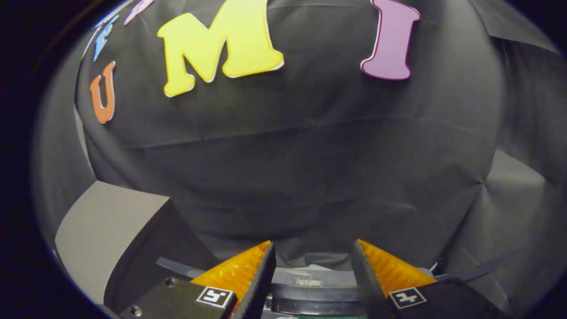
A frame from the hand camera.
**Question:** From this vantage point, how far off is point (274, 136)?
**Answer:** about 523 millimetres

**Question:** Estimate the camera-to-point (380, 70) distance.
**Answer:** about 375 millimetres

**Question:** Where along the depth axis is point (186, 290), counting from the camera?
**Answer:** about 64 millimetres

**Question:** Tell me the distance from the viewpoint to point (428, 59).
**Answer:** about 320 millimetres

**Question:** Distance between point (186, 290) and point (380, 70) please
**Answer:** about 516 millimetres

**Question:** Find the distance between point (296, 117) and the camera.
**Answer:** about 480 millimetres

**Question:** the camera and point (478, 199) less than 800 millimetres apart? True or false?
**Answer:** true

